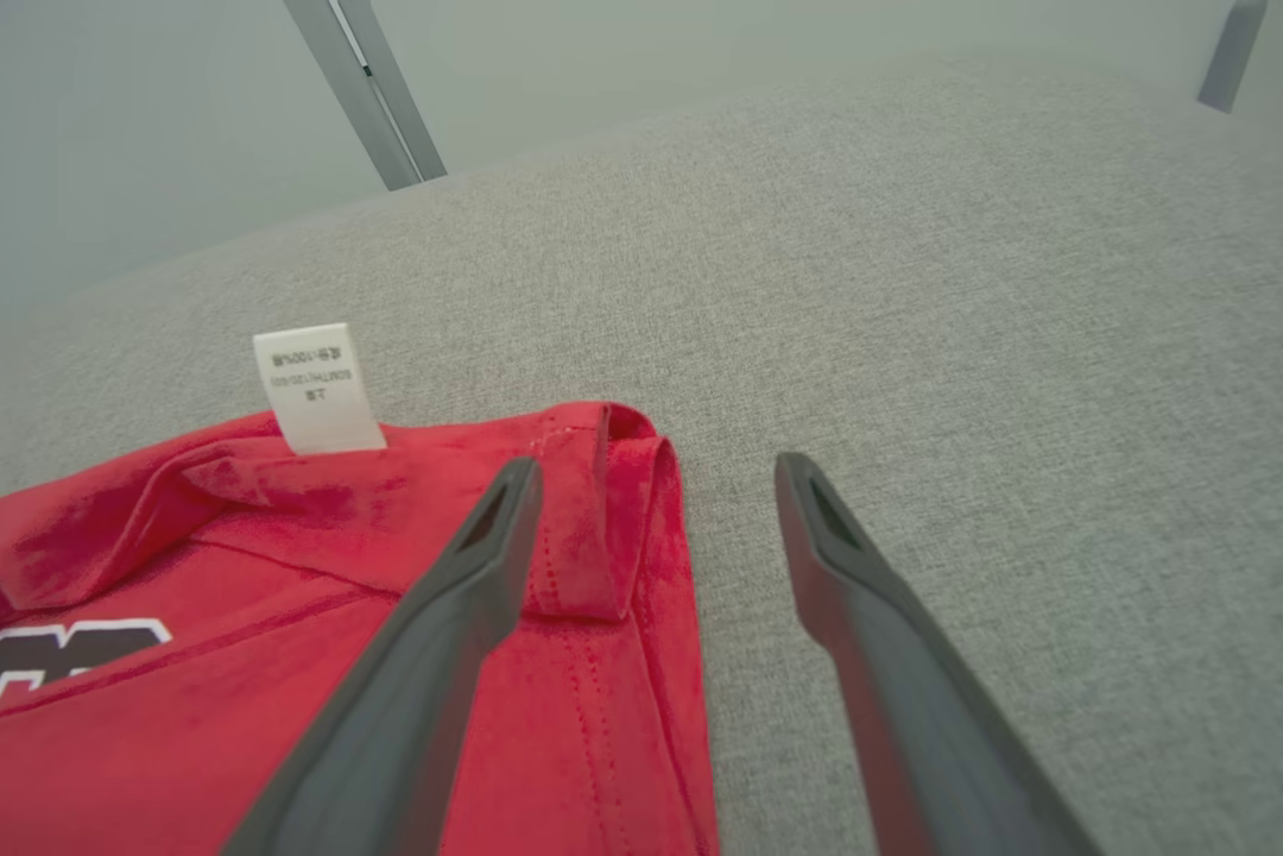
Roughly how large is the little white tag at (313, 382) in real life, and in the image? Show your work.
Real size ≈ 3.1 cm
Opposite edges: (296, 329), (335, 451)
Size in the image = √((335 − 296)² + (451 − 329)²) = 128 px
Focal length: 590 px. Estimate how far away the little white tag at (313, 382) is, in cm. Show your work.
Distance from the camera = focal length × real size / size in the image = 590 × 3.1 / 128 = 14.3 cm
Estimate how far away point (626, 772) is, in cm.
11.6
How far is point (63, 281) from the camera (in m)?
0.72
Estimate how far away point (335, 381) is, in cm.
13.8
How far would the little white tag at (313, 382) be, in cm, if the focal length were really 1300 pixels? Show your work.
Distance from the camera = focal length × real size / size in the image = 1300 × 3.1 / 128 = 31.5 cm
